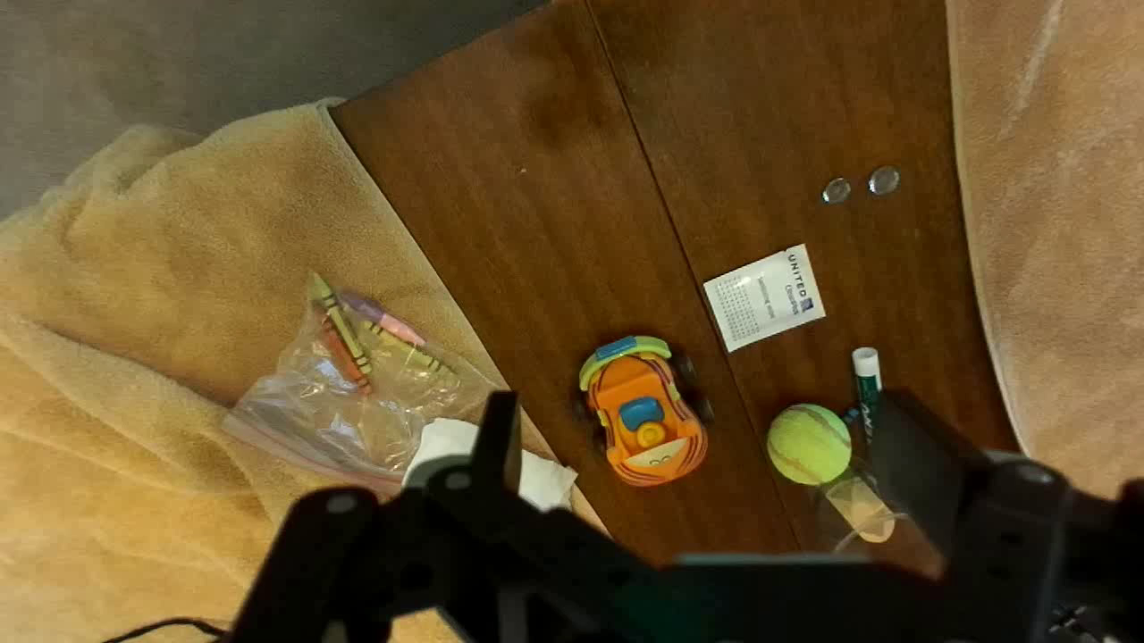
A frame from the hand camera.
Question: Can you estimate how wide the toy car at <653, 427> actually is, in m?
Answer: Just about 0.064 metres.

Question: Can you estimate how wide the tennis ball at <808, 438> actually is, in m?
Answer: Just about 0.061 metres.

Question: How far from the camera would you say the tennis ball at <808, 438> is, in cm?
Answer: Close to 50.3 centimetres.

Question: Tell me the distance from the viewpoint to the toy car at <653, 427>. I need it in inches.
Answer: It's 19.3 inches away.

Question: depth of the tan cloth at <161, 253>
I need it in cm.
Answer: The tan cloth at <161, 253> sits about 47.7 centimetres away.

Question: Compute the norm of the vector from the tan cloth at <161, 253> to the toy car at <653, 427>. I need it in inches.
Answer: It comes to 15.0 inches.

